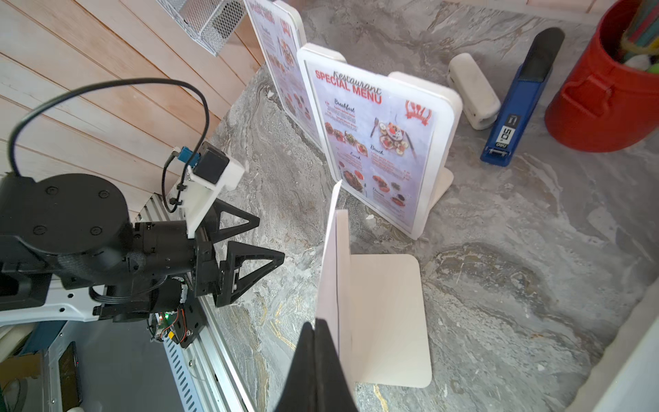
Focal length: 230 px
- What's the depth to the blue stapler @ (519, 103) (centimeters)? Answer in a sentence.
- The estimated depth of the blue stapler @ (519, 103) from the camera is 28.1 cm.
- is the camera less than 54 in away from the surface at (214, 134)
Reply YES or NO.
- YES
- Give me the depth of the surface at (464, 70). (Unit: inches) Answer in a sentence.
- Measured from the camera, the surface at (464, 70) is 13.0 in away.
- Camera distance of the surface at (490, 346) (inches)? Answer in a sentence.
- From the lens, the surface at (490, 346) is about 10.5 in away.
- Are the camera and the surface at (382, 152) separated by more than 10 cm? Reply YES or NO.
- YES
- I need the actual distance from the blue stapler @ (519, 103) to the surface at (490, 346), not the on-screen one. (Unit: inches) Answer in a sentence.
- The distance from the blue stapler @ (519, 103) to the surface at (490, 346) is 10.8 in.
